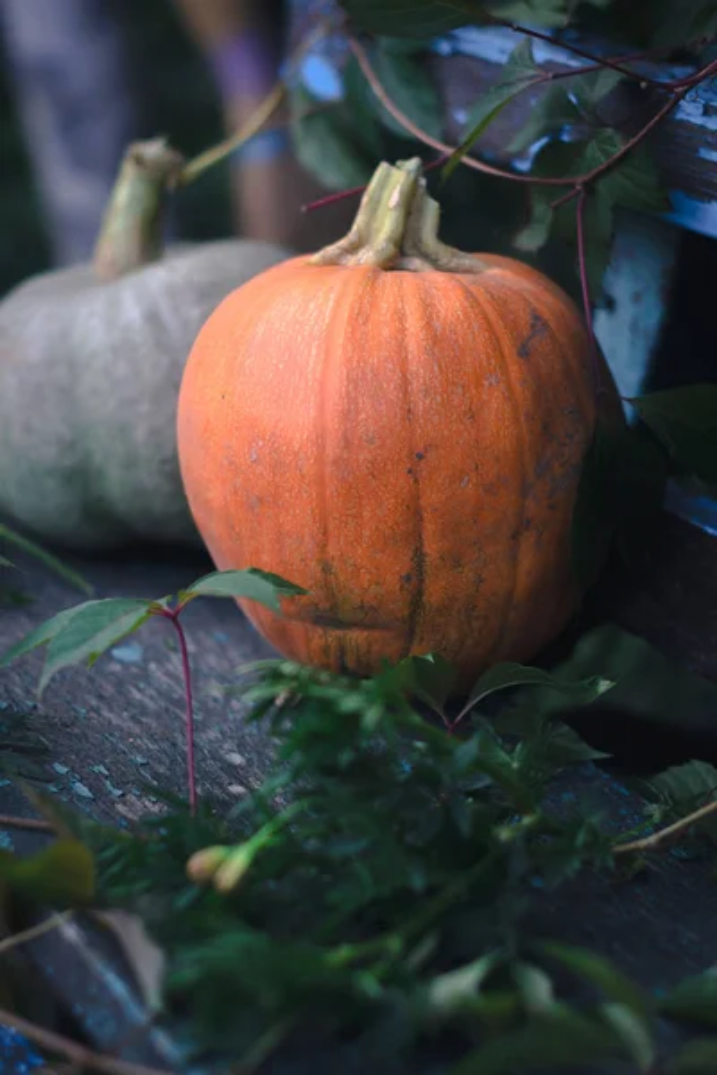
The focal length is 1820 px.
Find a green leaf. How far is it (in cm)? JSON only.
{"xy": [533, 679], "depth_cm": 79.1}
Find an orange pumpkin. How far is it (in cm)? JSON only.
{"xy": [393, 443], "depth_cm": 86.6}
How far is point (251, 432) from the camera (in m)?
0.889
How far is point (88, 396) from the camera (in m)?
1.074
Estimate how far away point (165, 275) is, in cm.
108.6
